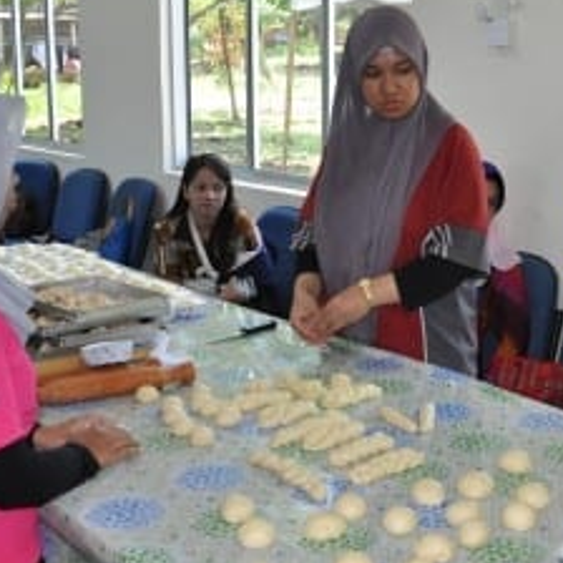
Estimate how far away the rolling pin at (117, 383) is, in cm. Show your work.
Endpoints: (38, 391), (196, 371)
Physical size ~ 29.5 cm
Size in pixels = sqrt((196 - 38)**2 + (391 - 371)**2) = 159 px
Focal length ~ 1070 px
Depth = focal length * physical size / size in pixels = 1070 * 29.5 / 159 = 198.5 cm
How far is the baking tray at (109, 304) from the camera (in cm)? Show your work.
Endpoints: (35, 323), (167, 297)
Physical size ~ 30.4 cm
Size in pixels = sqrt((167 - 35)**2 + (323 - 297)**2) = 135 px
Depth = focal length * physical size / size in pixels = 1070 * 30.4 / 135 = 240.9 cm
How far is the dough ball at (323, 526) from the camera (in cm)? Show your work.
Endpoints: (304, 527), (347, 526)
Physical size ~ 5.7 cm
Size in pixels = sqrt((347 - 304)**2 + (527 - 526)**2) = 43 px
Depth = focal length * physical size / size in pixels = 1070 * 5.7 / 43 = 141.8 cm
